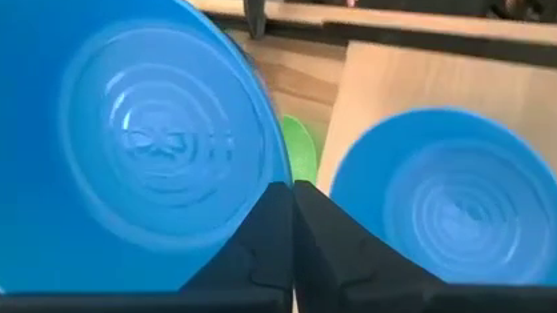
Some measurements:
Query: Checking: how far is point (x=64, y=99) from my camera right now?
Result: 145 mm
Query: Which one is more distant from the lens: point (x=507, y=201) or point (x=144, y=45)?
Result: Point (x=507, y=201)
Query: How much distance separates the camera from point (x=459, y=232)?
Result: 243 mm
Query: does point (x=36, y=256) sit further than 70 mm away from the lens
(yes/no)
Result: Yes
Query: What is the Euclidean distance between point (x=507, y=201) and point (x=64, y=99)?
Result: 208 mm
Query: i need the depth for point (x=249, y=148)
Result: 137 mm
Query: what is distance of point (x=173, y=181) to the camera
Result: 149 mm
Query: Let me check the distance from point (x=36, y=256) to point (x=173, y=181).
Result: 53 mm
